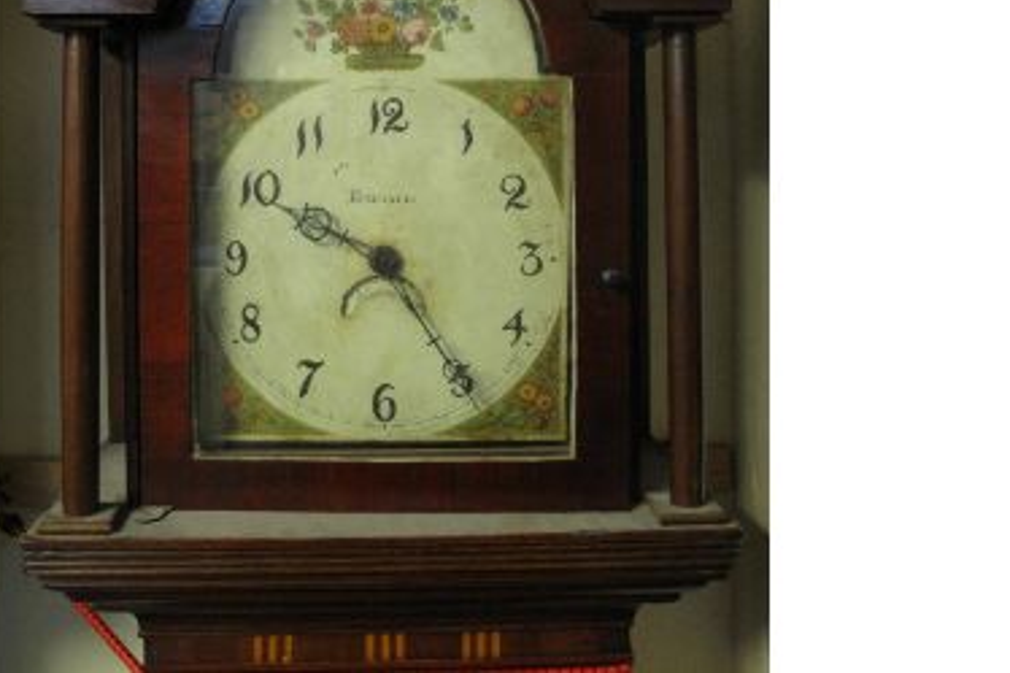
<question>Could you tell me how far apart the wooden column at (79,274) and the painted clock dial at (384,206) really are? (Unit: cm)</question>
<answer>That's roughly 24.5 cm.</answer>
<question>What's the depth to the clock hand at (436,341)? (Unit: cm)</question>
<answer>Close to 108.6 cm.</answer>
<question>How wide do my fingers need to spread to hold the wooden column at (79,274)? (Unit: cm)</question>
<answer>Probably around 2.5 cm.</answer>
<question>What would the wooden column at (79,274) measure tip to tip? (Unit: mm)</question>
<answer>close to 373 mm</answer>
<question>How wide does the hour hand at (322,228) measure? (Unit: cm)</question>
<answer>Maybe 2.5 cm.</answer>
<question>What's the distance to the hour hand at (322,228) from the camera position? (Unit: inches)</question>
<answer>It's 42.7 in away.</answer>
